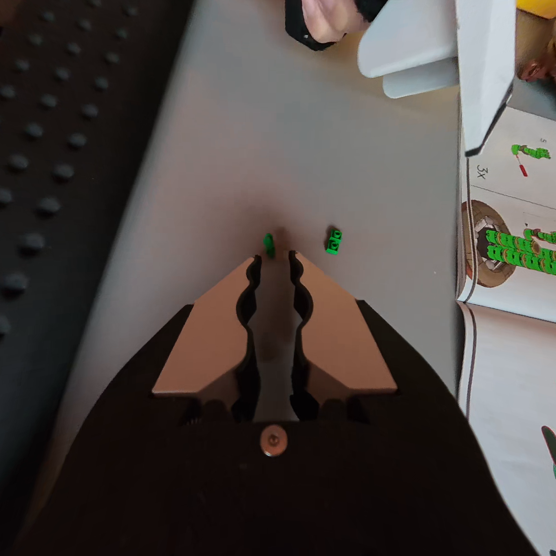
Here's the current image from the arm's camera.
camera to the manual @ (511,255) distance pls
About 6.9 inches.
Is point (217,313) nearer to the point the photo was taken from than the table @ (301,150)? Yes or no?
yes
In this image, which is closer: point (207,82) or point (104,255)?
Going with point (104,255).
